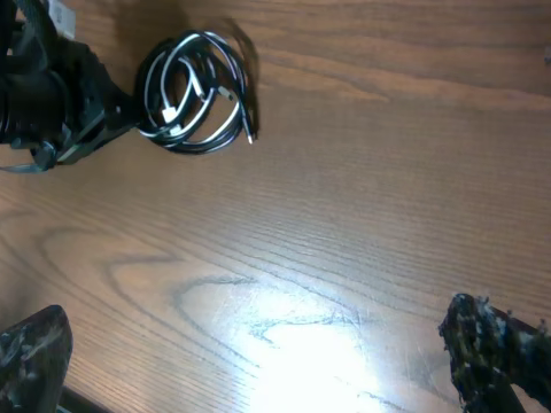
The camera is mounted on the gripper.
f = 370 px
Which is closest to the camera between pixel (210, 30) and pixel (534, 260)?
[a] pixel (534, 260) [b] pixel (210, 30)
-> a
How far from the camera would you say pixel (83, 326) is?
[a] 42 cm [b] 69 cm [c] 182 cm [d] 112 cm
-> a
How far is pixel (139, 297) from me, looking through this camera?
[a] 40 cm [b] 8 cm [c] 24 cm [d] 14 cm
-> a
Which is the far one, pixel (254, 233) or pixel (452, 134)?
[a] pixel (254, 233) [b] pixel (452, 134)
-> a
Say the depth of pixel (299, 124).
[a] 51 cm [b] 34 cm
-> b
